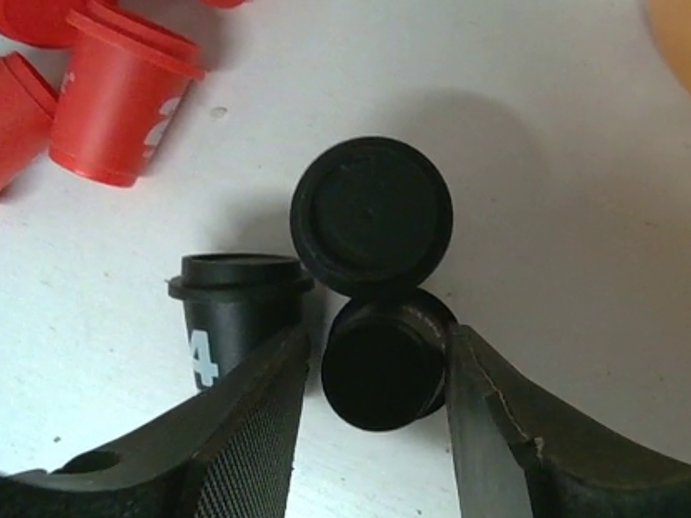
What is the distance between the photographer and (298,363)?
0.480 ft

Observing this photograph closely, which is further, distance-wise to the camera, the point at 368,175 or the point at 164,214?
the point at 164,214

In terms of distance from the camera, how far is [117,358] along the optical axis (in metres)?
0.192

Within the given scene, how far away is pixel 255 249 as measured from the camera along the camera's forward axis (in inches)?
7.39

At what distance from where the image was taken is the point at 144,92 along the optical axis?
16.9 cm

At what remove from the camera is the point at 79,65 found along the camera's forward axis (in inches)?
6.62

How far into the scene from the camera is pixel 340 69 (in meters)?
0.186

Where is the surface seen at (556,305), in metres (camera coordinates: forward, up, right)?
(0.172, -0.012, 0.057)

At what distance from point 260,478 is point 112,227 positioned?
11.8 centimetres

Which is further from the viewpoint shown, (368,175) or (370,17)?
(370,17)

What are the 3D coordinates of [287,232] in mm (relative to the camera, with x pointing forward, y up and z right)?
(186, 7, -16)

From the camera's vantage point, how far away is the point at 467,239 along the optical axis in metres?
0.178

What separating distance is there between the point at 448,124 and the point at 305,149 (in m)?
0.041

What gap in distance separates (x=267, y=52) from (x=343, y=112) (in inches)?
1.14

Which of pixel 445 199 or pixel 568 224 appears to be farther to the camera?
pixel 568 224

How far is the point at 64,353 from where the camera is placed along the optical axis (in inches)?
7.69

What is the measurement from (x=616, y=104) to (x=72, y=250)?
0.161m

